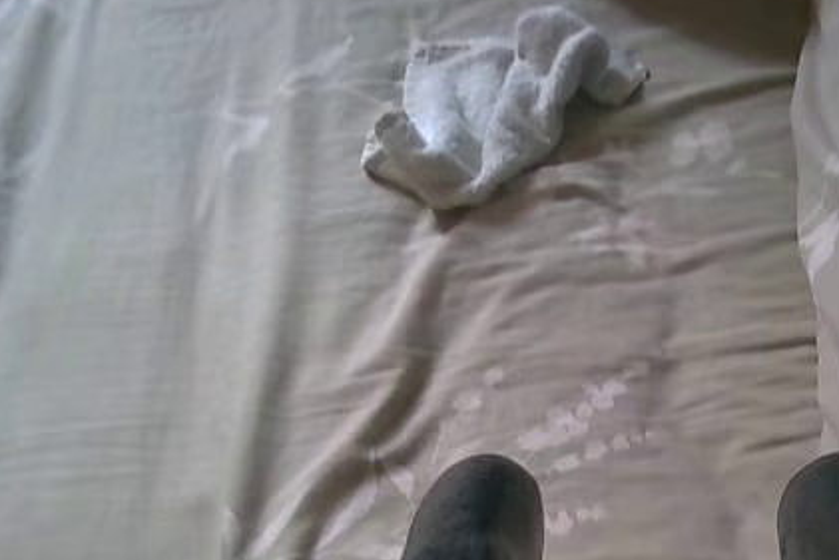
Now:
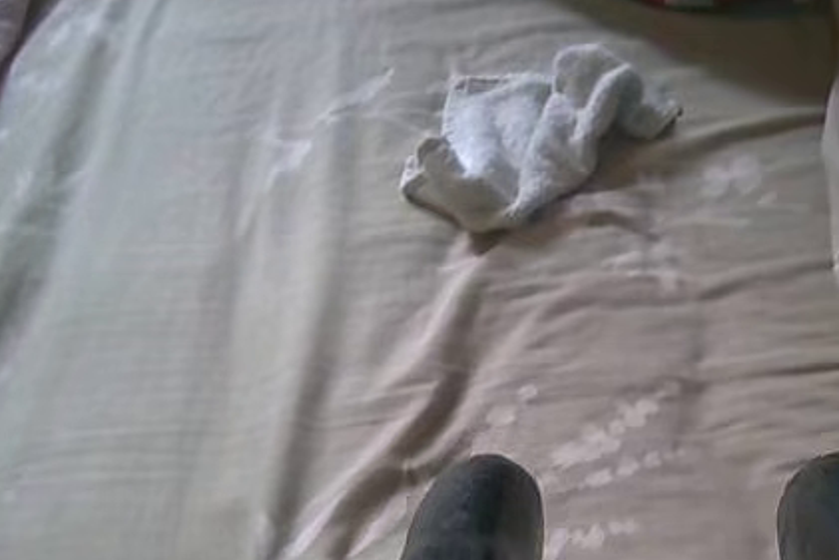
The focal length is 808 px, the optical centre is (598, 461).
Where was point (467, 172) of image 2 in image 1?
[427, 147]
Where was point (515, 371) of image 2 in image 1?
[481, 354]
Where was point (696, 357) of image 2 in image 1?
[665, 335]
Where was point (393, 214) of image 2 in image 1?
[354, 192]
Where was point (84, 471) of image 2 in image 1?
[48, 469]
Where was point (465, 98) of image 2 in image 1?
[425, 67]
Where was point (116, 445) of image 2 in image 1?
[79, 441]
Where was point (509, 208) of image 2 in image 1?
[471, 183]
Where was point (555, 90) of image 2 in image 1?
[517, 56]
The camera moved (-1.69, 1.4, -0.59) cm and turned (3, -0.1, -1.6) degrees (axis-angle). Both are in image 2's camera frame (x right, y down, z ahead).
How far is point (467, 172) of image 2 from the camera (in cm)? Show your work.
In image 1: (427, 147)
Lens distortion: small
With the camera's turn undone = (427, 147) rotated by (-3, 0.1, 1.6) degrees = (440, 190)
Parallax in x = 440 - 467 = -27 px
Pixels from centre = 440 - 598 = -158 px
Depth = (focal length * move right - pixels from centre * move ahead) / parallax = (808 * (-1.69) - (-158) * (-0.59)) / (-27) = (-1365.52 - 93.22) / (-27) = -1458.74 / (-27) = 54.0 cm
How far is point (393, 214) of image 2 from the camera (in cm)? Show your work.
In image 1: (354, 192)
Lens distortion: small
With the camera's turn undone = (354, 192) rotated by (-3, 0.1, 1.6) degrees = (366, 232)
Parallax in x = 366 - 393 = -27 px
Pixels from centre = 366 - 598 = -232 px
Depth = (focal length * move right - pixels from centre * move ahead) / parallax = (808 * (-1.69) - (-232) * (-0.59)) / (-27) = (-1365.52 - 136.88) / (-27) = -1502.4 / (-27) = 55.6 cm
